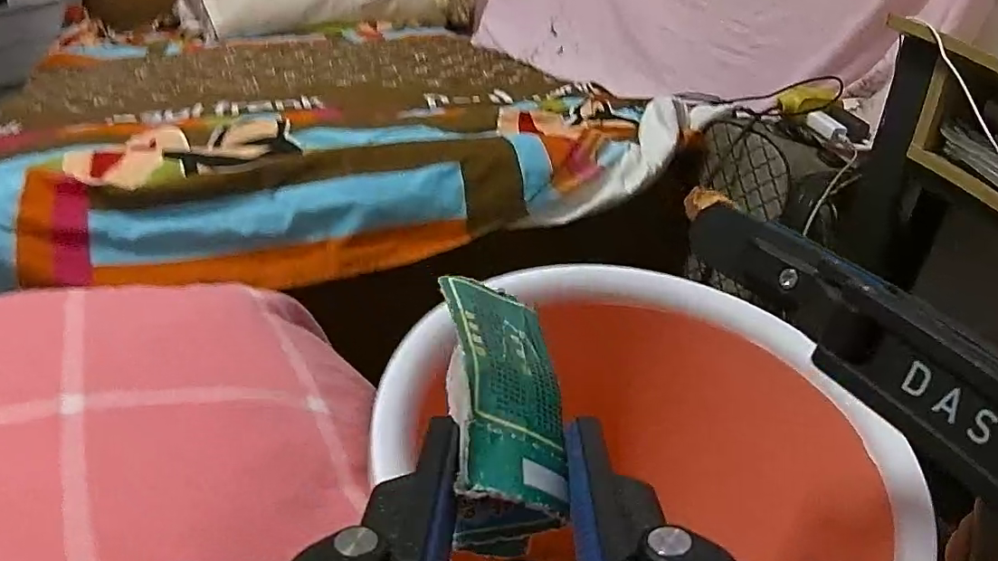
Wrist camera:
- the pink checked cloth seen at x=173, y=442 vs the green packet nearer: The green packet
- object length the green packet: 6.2cm
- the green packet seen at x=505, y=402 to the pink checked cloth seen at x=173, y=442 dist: 12.7cm
